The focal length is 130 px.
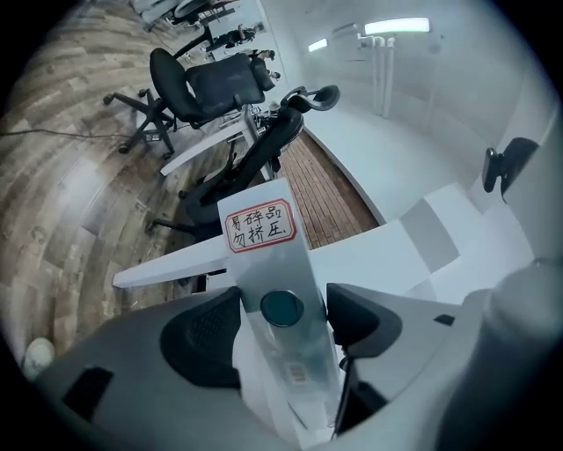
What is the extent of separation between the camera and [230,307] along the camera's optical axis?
6.9 cm

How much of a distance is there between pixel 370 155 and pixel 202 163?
1.87 metres

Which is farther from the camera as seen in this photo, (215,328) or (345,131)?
(345,131)

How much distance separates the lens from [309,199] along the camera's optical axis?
4.051ft

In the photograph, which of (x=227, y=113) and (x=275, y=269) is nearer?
(x=275, y=269)

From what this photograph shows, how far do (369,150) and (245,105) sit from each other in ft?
4.32

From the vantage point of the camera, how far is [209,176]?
59.3 cm

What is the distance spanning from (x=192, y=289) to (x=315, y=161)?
1.73 meters

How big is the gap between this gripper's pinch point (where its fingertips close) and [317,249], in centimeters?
70.5

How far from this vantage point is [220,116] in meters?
0.69

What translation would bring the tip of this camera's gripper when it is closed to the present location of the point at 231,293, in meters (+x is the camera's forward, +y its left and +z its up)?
(-0.036, 0.040, 0.009)

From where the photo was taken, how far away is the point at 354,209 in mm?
1056

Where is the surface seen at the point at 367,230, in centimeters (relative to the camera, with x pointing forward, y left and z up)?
(93.2, -65.4, -6.2)

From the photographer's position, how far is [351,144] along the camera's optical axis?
1.31 metres

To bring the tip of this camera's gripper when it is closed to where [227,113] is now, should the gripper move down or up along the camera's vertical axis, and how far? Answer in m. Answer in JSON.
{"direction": "up", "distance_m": 0.756}

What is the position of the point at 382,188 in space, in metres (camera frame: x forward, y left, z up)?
(0.925, -0.812, 0.275)

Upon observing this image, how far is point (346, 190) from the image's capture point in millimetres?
1175

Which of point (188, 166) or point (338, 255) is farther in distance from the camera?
point (188, 166)

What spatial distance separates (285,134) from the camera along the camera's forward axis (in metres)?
0.34

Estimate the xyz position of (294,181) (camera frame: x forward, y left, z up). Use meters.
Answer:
(1.416, -0.121, 0.455)

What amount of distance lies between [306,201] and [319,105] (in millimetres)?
916

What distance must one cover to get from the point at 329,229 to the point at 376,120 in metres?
2.07

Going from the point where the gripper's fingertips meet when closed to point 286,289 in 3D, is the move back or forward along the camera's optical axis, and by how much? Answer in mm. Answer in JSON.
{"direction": "back", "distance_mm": 31}

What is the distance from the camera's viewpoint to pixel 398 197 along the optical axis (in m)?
0.85

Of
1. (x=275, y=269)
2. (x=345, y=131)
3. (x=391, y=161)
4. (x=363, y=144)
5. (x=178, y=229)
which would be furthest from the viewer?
(x=345, y=131)

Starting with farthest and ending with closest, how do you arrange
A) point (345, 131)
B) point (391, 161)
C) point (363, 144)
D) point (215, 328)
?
point (345, 131)
point (363, 144)
point (391, 161)
point (215, 328)

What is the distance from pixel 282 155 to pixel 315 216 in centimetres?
112.3
